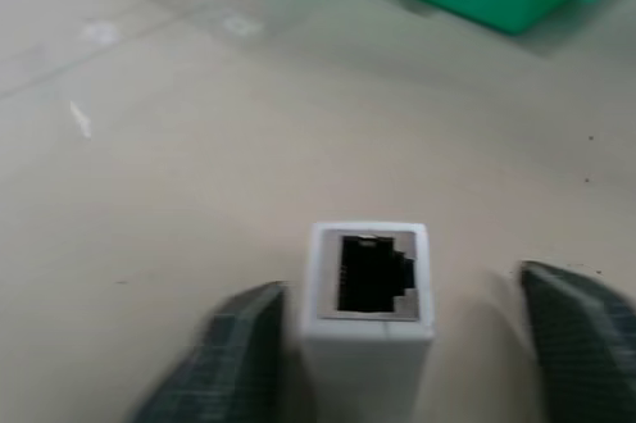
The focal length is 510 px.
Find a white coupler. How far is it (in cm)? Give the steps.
Location: (369, 317)
Edge pixels: (303, 330), (432, 330)
Size in the image = 432 - 303 = 129 px
Physical size ≈ 1.8 cm
Distance = focal length * physical size / size in the image = 510 * 1.8 / 129 = 7.1 cm
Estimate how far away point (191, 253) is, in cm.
11.7
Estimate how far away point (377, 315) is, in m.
0.074
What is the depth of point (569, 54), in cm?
17.5
